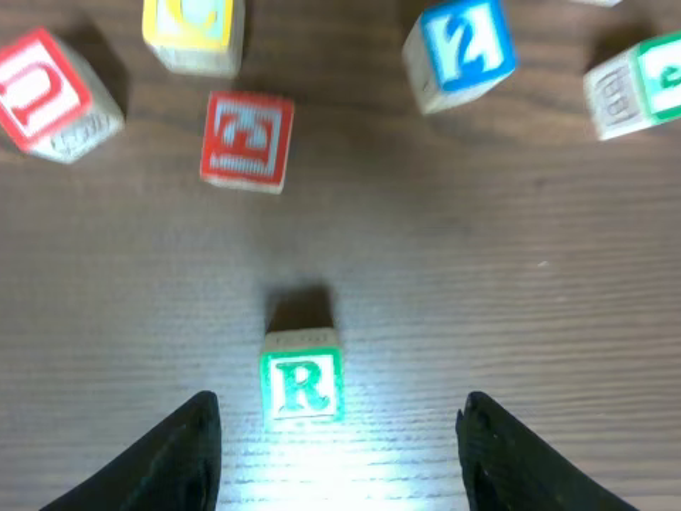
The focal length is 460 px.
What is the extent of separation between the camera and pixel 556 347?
20.6 cm

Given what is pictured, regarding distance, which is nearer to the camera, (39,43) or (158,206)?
(39,43)

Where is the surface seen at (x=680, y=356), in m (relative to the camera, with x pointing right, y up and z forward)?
(0.157, -0.047, 0.212)

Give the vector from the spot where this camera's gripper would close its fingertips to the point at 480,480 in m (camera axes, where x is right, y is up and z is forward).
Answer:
(0.023, -0.001, -0.024)

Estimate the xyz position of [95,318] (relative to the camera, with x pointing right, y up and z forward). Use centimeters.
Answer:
(-10.1, -2.6, 18.7)

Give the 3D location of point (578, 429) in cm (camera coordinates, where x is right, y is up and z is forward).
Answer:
(10.8, -7.9, 20.9)

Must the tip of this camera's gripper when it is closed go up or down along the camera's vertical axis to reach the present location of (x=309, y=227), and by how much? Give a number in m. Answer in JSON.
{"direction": "up", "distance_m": 0.045}

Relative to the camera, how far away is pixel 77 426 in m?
0.190

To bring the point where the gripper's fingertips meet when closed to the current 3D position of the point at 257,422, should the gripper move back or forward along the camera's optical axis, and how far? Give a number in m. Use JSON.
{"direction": "forward", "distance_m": 0.101}

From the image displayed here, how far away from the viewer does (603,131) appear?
0.651 feet

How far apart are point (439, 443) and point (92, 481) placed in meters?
0.169

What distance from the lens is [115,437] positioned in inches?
7.53

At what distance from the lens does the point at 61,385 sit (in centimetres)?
18.8

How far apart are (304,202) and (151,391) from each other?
10.2cm

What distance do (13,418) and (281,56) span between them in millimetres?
185

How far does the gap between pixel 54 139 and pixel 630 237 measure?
0.237 m

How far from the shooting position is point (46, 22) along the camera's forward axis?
0.179m

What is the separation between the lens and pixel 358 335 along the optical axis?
0.648 ft

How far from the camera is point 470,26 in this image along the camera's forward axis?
0.164 metres

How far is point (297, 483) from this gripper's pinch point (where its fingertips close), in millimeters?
124

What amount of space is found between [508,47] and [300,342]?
0.131m

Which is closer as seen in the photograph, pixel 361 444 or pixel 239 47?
pixel 239 47

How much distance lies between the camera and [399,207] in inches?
7.71

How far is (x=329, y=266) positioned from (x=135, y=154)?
0.091 m

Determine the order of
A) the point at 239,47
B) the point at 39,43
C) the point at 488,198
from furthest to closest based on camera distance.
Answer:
the point at 488,198 > the point at 239,47 > the point at 39,43

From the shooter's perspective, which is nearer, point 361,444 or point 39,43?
point 39,43

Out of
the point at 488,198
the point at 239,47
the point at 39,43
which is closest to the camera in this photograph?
the point at 39,43
